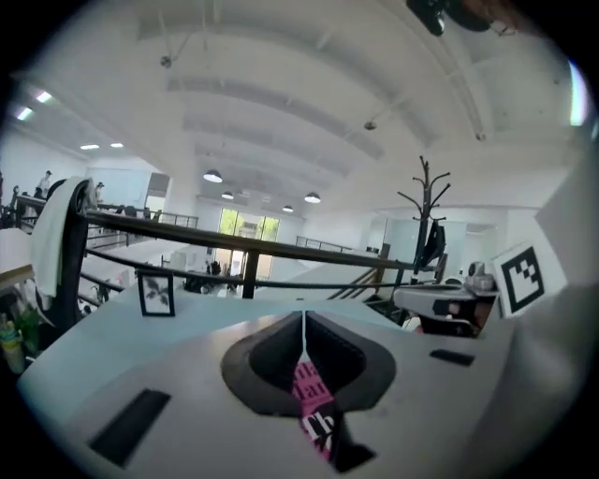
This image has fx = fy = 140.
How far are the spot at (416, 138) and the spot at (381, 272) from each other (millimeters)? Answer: around 3219 millimeters
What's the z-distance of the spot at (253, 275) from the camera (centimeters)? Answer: around 71.9 centimeters
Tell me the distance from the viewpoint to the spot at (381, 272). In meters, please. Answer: around 3.170 meters
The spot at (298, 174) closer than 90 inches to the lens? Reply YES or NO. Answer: NO
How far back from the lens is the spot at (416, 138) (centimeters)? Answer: around 213.5 centimeters
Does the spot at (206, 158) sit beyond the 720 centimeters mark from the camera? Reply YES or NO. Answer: NO
